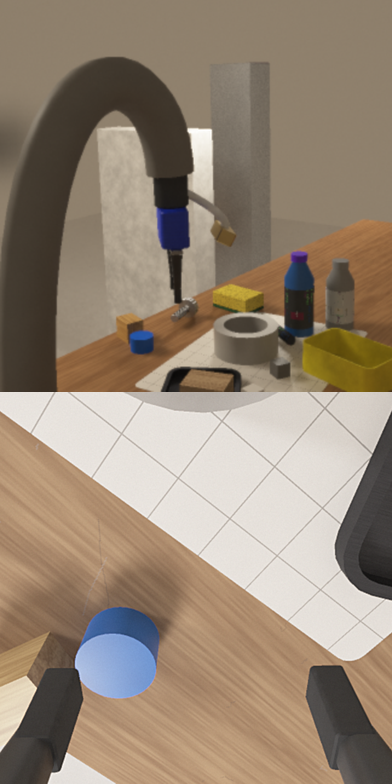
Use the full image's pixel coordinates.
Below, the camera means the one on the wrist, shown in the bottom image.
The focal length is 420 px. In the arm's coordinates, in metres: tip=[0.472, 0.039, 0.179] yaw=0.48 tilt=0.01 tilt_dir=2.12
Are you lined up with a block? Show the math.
Block: at (9, 687)
Spot straight below the gripper: (193, 538)
Error right in the image ≈ -0.090 m
Error up in the image ≈ -0.062 m
Image right, in the arm's axes = (cos(yaw), sin(yaw)) = (cos(0.48), sin(0.48)) = (0.887, 0.462)
Image up, in the arm's axes = (-sin(yaw), cos(yaw)) = (-0.462, 0.887)
Move = error right * image right + error up * image up = -0.090 * (0.887, 0.462) + (-0.062) * (-0.462, 0.887) = (-0.051, -0.097) m
Target = tip + move = (0.472, 0.039) + (-0.051, -0.097) = (0.421, -0.058) m
Length of the move = sqrt((-0.051)^2 + (-0.097)^2) = 0.110 m
Lined up (within 0.02 m)? 0.110 >= 0.02, so no
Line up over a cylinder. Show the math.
Cylinder: at (118, 652)
Spot straight below the gripper: (193, 538)
Error right in the image ≈ -0.038 m
Error up in the image ≈ -0.050 m
Image right, in the arm's axes = (cos(yaw), sin(yaw)) = (cos(0.48), sin(0.48)) = (0.887, 0.462)
Image up, in the arm's axes = (-sin(yaw), cos(yaw)) = (-0.462, 0.887)
Move = error right * image right + error up * image up = -0.038 * (0.887, 0.462) + (-0.050) * (-0.462, 0.887) = (-0.011, -0.062) m
Target = tip + move = (0.472, 0.039) + (-0.011, -0.062) = (0.461, -0.023) m
Length of the move = sqrt((-0.011)^2 + (-0.062)^2) = 0.063 m
Already lined up (within 0.02 m)? 0.063 >= 0.02, so no
